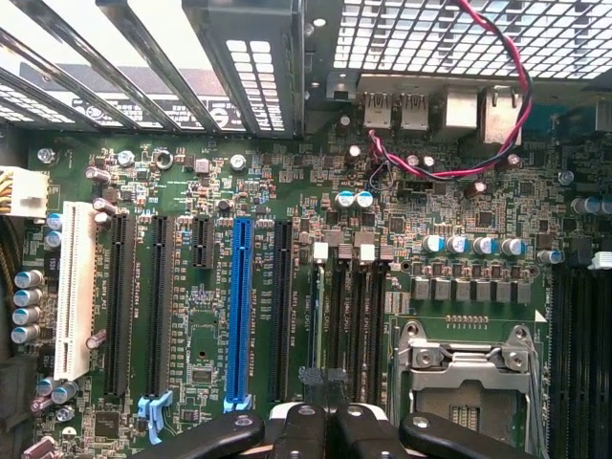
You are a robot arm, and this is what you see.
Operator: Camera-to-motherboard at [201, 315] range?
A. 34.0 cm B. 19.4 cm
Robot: B
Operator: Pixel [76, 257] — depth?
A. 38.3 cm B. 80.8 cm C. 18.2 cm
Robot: C
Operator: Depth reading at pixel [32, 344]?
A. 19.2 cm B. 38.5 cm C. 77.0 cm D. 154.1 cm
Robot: A
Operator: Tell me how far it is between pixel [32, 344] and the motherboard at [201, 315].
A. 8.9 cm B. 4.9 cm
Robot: A
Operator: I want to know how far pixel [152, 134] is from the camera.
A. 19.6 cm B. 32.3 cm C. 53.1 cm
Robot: A
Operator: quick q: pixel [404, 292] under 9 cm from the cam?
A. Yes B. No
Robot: B
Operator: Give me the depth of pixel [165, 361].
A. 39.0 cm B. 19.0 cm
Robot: B
